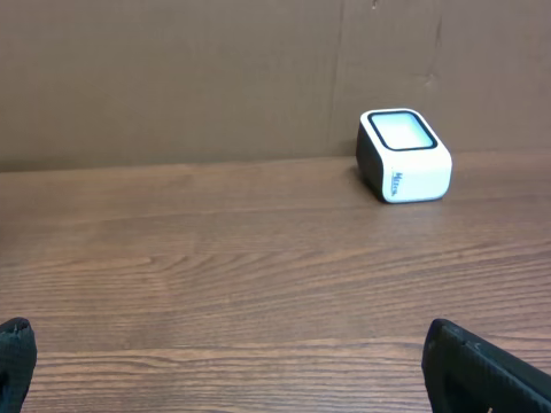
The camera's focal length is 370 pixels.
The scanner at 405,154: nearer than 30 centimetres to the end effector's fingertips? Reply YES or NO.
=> NO
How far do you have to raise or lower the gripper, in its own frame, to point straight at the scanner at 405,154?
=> down by 7.1 centimetres
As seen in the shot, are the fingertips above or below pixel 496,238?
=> below
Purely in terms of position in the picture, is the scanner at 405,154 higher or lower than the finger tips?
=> higher
